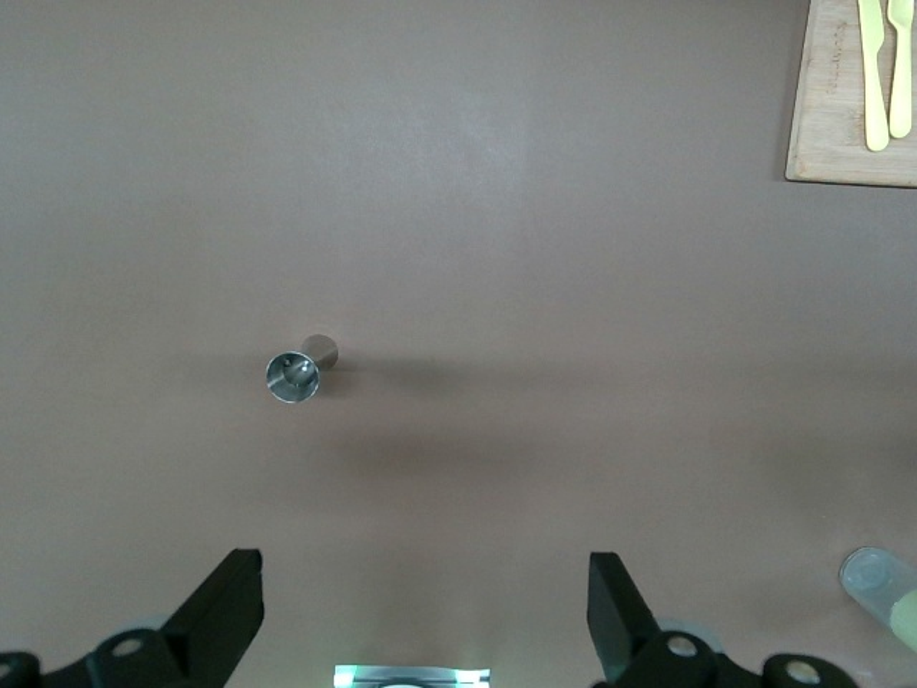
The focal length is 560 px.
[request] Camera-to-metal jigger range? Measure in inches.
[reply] Roughly 20.2 inches.
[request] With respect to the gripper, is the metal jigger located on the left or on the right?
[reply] That's left.
